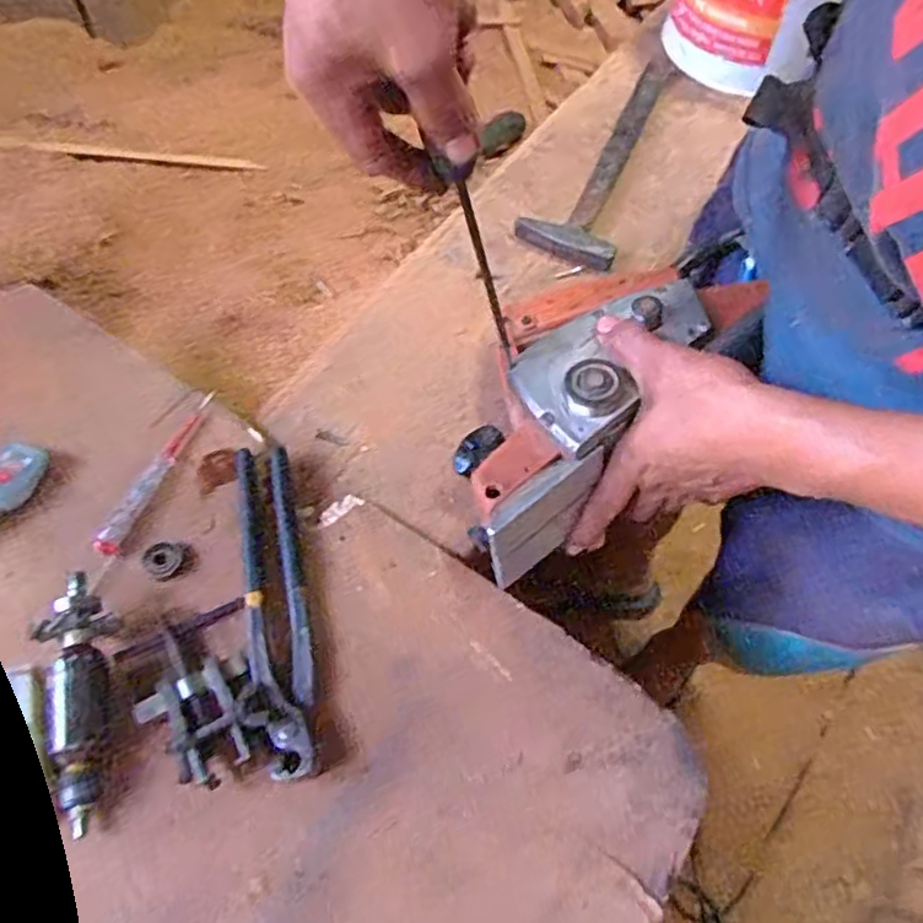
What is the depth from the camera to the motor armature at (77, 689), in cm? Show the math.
Edge pixels: (86, 575), (60, 807)
True span across the view ~ 13.4 cm
Span in the image = sqrt((86 - 60)**2 + (807 - 575)**2) = 233 px
Focal length ~ 740 px
Depth = focal length * true span / span in the image = 740 * 13.4 / 233 = 42.6 cm
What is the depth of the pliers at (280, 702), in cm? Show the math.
Edge pixels: (274, 448), (288, 781)
True span across the view ~ 21.1 cm
Span in the image = sqrt((288 - 274)**2 + (781 - 448)**2) = 333 px
Depth = focal length * true span / span in the image = 740 * 21.1 / 333 = 46.9 cm
